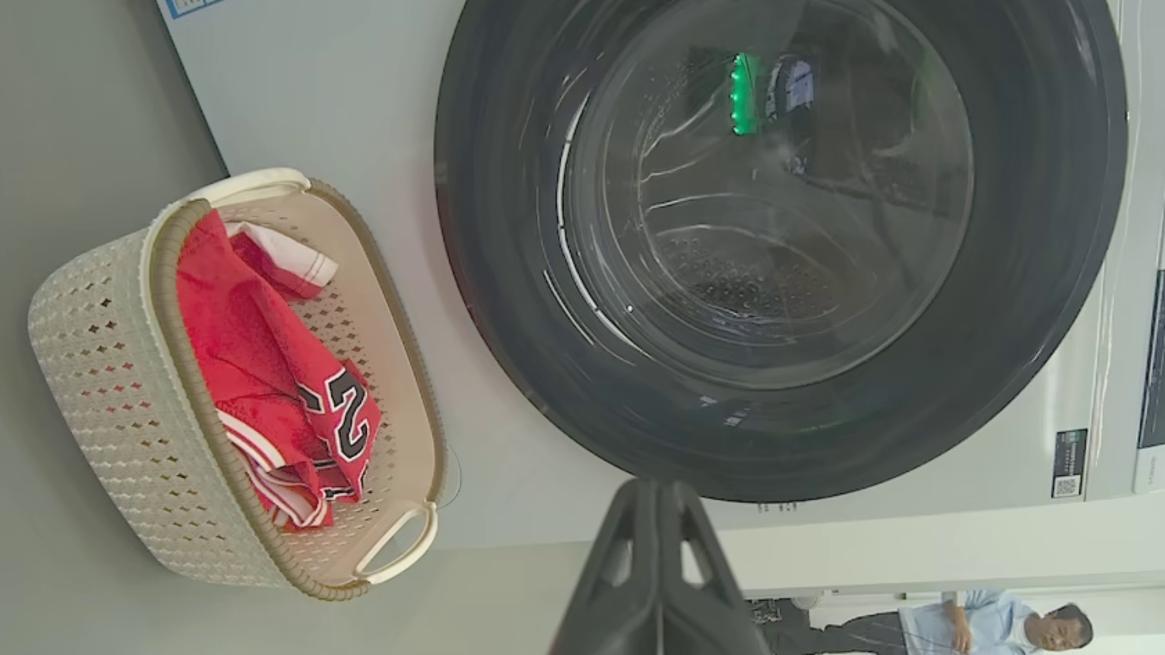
In this image, is the basket narrower than 16 cm? (Y/N) -> N
Which one is closer up, the basket or the white washing machine? -> Pretty sure it's the basket.
